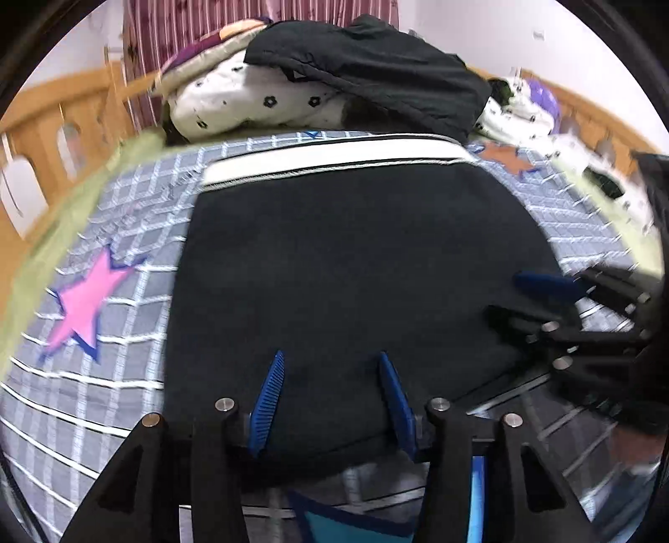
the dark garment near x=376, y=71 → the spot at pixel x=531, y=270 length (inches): 16.7
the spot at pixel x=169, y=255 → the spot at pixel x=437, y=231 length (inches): 9.6
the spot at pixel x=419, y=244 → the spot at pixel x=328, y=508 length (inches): 6.8
